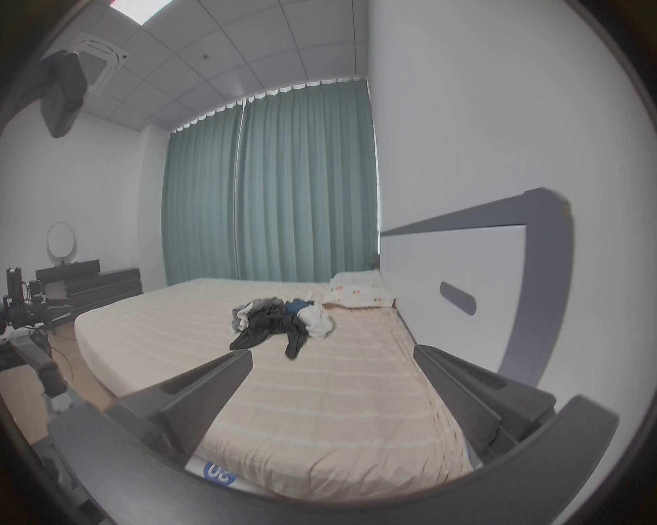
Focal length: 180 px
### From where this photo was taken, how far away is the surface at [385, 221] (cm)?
131.8 cm from the camera.

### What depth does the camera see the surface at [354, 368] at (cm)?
It's roughly 50.1 cm from the lens.

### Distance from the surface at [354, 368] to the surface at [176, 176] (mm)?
roughly 3461 mm

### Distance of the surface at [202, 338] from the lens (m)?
That's 0.638 m.

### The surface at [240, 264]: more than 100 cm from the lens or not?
yes

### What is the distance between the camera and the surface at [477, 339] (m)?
I'd say 0.246 m.

